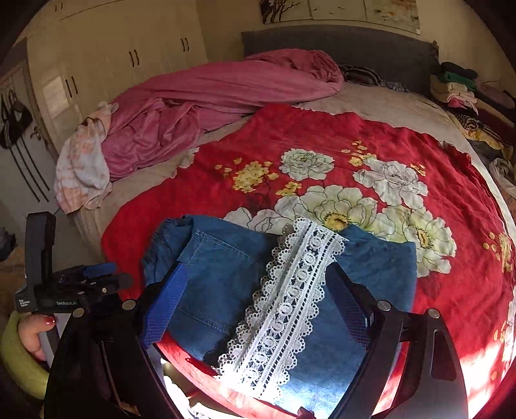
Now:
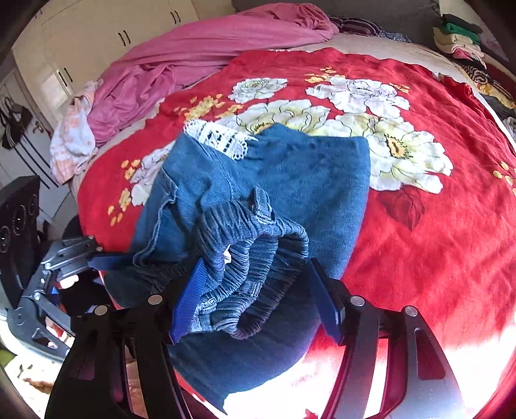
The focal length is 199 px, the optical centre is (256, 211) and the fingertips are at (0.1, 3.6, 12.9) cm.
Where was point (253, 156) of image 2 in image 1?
[346, 253]
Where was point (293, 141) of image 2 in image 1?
[373, 244]
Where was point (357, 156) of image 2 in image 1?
[412, 257]
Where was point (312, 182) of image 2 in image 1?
[387, 276]
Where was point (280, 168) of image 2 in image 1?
[365, 264]
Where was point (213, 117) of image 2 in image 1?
[272, 192]
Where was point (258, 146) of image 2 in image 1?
[349, 245]
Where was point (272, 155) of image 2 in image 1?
[360, 254]
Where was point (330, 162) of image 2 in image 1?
[396, 262]
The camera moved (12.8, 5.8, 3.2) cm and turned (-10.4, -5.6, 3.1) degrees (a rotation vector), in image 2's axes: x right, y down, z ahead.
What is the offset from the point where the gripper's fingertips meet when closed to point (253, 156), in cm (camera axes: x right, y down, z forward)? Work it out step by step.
In image 1: (346, 253)
Lens distortion: too large to triangulate
Depth ≈ 16.8 cm
Right of the camera ≈ -0.3 cm
Down from the camera ≈ -4.9 cm
Offset = (right, down, depth) - fingertips = (-0.3, -4.9, 16.8) - (0.1, 3.6, 12.9) = (-0.4, -8.5, 3.9) cm
Between the fingers? no
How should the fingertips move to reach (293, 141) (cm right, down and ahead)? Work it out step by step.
In image 1: (373, 244)
Lens distortion: too large to triangulate
Depth ≈ 16.4 cm
Right of the camera ≈ 3.2 cm
Down from the camera ≈ -6.2 cm
Offset = (right, down, depth) - fingertips = (3.2, -6.2, 16.4) - (0.1, 3.6, 12.9) = (3.1, -9.8, 3.5) cm
Between the fingers? no
